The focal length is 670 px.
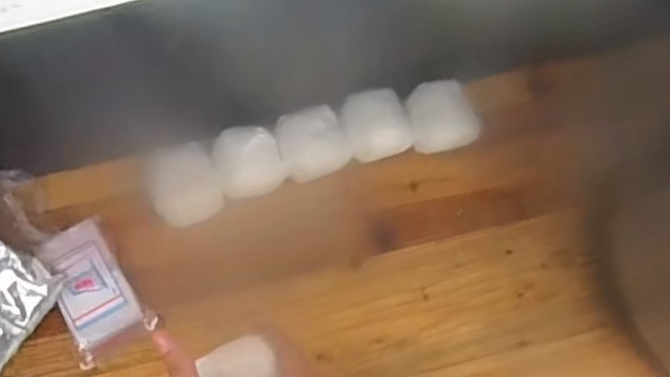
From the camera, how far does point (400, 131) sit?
0.770m

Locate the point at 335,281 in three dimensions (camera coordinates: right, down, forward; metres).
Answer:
(-0.002, 0.105, 0.728)

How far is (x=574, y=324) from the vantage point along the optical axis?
0.742 meters

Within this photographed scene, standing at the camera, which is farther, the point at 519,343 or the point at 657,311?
the point at 519,343

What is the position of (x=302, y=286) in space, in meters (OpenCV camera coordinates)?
(-0.038, 0.110, 0.724)

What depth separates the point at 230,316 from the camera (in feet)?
2.358

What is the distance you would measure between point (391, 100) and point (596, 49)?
0.235 metres

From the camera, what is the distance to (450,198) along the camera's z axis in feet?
2.489

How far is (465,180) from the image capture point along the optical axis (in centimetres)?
79.5

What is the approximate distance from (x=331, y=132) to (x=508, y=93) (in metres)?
0.232

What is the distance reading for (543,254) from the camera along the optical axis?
75.8 cm

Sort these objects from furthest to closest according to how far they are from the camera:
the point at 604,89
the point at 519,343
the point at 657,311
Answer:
1. the point at 604,89
2. the point at 519,343
3. the point at 657,311

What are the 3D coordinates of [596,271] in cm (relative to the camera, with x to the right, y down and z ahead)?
(28.4, 9.5, 75.4)

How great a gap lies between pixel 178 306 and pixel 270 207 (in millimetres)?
152

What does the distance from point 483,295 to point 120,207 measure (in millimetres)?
421

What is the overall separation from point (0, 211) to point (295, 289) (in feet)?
1.076

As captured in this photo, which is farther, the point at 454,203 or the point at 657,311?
the point at 454,203

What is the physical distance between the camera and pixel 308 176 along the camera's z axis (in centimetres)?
77.4

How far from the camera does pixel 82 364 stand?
682 millimetres

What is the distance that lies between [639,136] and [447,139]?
0.197 meters

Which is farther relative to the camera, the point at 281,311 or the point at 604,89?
the point at 604,89

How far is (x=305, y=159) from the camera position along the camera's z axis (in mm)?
762

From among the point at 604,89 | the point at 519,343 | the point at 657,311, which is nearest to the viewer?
the point at 657,311
